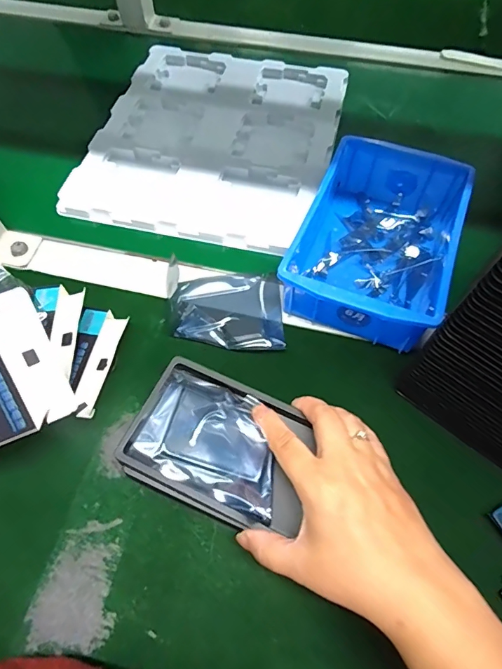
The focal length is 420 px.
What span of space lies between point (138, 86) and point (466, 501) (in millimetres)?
600

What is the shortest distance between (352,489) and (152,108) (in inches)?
20.53

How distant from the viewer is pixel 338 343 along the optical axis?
38.4 centimetres

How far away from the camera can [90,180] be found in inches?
18.58

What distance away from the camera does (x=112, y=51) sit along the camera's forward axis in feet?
2.118

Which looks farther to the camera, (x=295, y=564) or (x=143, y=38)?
(x=143, y=38)

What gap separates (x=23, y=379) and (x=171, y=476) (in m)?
0.122

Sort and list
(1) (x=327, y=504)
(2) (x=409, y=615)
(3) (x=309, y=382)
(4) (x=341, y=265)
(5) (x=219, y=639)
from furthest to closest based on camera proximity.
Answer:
(4) (x=341, y=265)
(3) (x=309, y=382)
(5) (x=219, y=639)
(1) (x=327, y=504)
(2) (x=409, y=615)

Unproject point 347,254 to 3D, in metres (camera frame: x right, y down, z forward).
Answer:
(0.096, -0.080, 0.423)

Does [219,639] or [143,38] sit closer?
[219,639]

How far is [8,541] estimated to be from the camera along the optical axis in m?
0.308

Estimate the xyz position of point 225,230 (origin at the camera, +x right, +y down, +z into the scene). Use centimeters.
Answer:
(-2.7, -10.9, 44.1)

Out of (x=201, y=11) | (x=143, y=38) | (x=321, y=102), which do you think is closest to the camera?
(x=321, y=102)

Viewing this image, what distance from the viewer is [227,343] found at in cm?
37.9

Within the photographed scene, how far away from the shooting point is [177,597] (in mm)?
289

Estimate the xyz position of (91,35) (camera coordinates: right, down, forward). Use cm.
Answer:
(-24.7, -46.4, 65.5)

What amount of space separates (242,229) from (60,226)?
8.02 inches

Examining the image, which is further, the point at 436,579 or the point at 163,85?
the point at 163,85

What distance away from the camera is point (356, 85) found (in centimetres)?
56.8

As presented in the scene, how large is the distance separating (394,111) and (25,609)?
647 mm

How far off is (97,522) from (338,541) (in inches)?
7.12

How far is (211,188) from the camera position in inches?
18.51

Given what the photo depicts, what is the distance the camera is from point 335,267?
1.369ft
